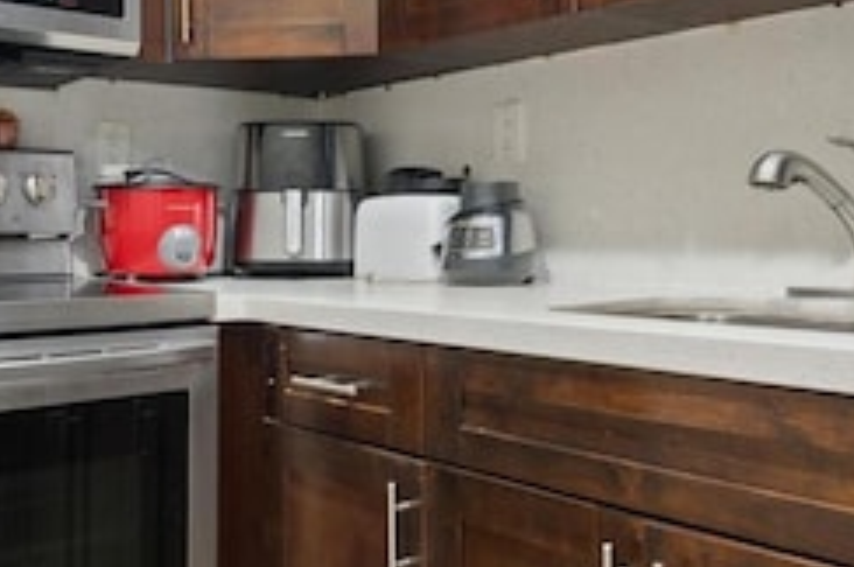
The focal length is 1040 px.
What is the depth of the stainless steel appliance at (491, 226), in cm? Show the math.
Edges: (491, 180), (491, 286)
Physical span ≈ 19.4 cm
Span in the image = 286 - 180 = 106 px
Depth = focal length × physical span / span in the image = 1040 × 19.4 / 106 = 190.3 cm
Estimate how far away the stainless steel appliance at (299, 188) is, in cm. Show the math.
Edges: (302, 119), (302, 275)
Physical span ≈ 33.4 cm
Span in the image = 275 - 119 = 156 px
Depth = focal length × physical span / span in the image = 1040 × 33.4 / 156 = 222.7 cm
